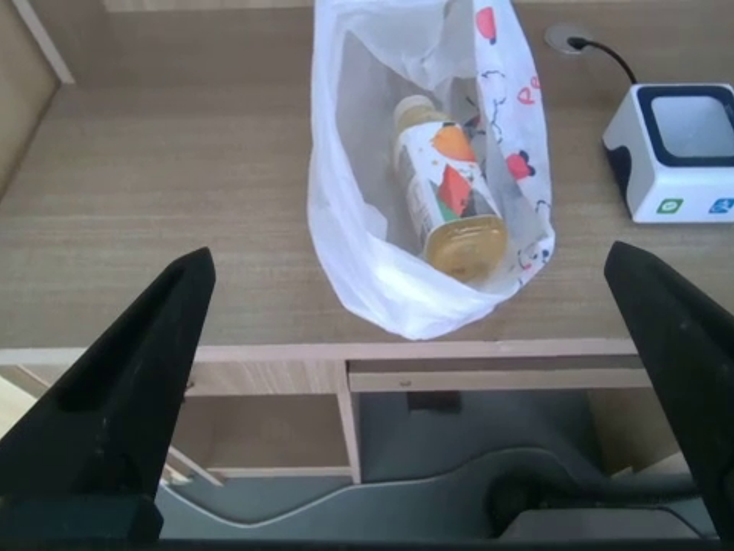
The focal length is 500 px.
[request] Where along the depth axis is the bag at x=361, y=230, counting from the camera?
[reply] Around 31.5 centimetres.
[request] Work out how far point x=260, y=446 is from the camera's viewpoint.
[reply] Around 92.9 centimetres.
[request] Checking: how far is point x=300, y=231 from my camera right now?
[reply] Around 45.1 centimetres.
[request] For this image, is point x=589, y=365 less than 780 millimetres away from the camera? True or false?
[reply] True.
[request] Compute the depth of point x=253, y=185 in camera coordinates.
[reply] Around 48.2 centimetres.
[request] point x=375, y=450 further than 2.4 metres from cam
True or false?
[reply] False.
